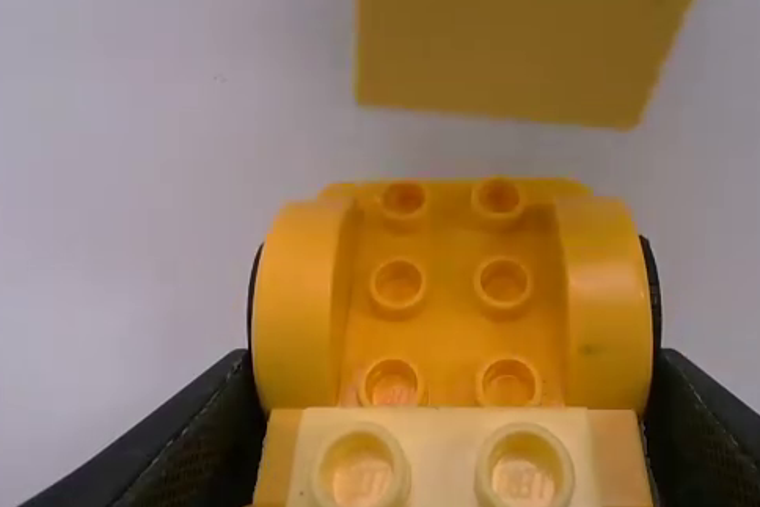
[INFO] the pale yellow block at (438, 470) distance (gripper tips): 34 millimeters
